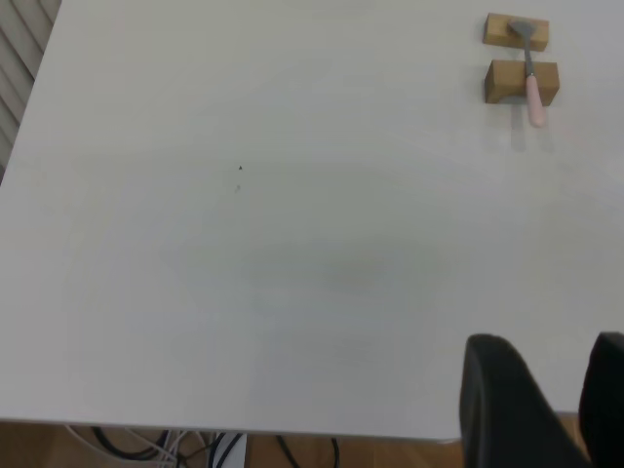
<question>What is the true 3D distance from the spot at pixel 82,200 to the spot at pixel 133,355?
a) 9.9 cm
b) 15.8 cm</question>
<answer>b)</answer>
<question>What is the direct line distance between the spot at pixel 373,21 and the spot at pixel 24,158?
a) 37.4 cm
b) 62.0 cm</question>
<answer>a)</answer>
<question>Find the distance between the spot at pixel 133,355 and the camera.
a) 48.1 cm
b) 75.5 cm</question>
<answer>a)</answer>
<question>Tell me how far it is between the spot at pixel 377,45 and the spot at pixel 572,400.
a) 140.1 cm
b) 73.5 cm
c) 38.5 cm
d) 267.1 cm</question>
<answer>c)</answer>
